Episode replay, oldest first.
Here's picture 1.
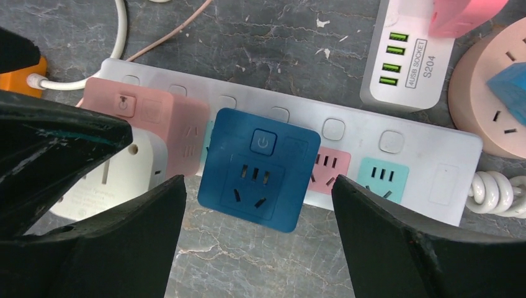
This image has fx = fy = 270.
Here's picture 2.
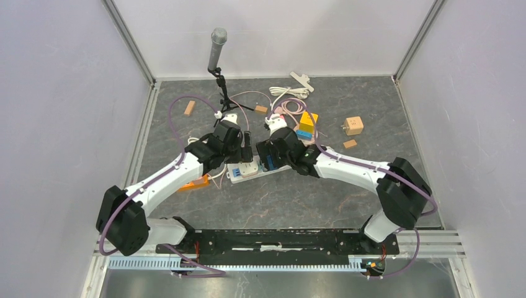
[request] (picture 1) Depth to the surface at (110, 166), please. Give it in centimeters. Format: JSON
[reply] {"value_cm": 14.3}
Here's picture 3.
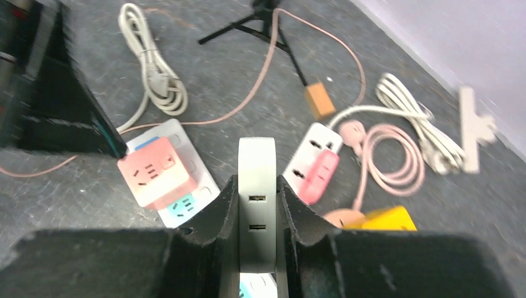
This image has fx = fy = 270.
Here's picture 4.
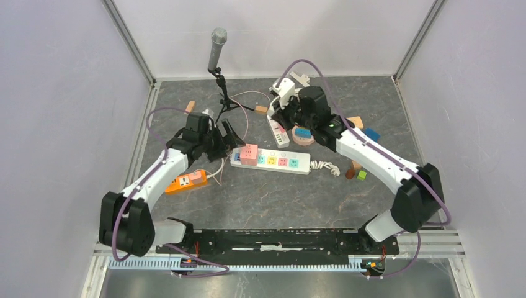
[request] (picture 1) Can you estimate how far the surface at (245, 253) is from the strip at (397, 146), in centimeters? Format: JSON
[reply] {"value_cm": 15.9}
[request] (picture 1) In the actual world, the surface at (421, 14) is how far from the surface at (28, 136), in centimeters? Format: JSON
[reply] {"value_cm": 22.9}
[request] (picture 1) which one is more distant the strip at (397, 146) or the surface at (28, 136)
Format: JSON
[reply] {"value": "strip at (397, 146)"}
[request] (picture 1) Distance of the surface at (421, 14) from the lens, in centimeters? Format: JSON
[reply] {"value_cm": 18.4}
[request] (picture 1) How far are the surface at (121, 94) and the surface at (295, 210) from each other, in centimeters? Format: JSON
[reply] {"value_cm": 12.1}
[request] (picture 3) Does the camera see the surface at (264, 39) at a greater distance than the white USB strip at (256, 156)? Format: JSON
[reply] {"value": true}
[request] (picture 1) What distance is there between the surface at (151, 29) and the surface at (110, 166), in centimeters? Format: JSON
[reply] {"value_cm": 15.9}
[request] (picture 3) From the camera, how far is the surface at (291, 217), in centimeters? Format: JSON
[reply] {"value_cm": 8.7}
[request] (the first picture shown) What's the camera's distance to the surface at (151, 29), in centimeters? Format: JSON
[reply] {"value_cm": 24.6}
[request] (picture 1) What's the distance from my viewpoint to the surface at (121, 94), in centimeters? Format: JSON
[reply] {"value_cm": 15.7}
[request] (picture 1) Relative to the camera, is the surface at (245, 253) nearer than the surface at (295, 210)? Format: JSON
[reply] {"value": false}
